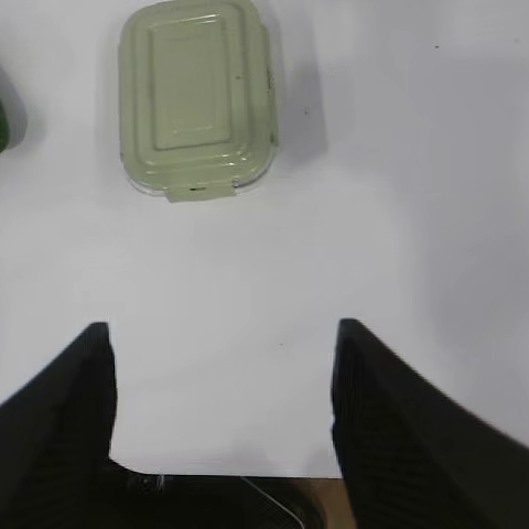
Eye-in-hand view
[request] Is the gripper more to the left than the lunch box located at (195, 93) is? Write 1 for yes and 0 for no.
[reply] 0
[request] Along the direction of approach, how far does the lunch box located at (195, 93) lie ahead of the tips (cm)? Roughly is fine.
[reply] 27
